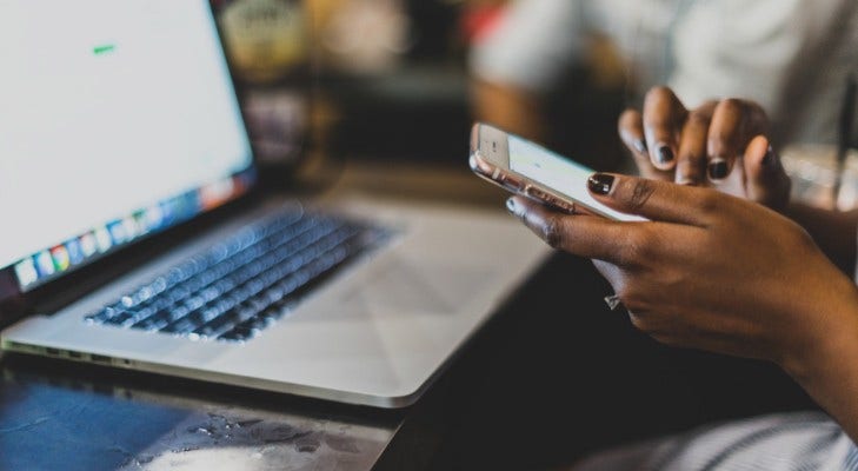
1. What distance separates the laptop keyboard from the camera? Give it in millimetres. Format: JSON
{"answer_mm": 737}
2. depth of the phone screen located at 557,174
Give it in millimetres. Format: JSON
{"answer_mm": 644}
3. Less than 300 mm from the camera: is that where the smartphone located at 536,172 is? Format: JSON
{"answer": false}
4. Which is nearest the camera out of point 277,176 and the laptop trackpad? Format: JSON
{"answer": "laptop trackpad"}
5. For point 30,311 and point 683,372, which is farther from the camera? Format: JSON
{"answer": "point 683,372"}
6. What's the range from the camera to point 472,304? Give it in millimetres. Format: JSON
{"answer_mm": 707}
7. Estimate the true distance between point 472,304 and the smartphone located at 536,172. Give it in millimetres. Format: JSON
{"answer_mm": 114}
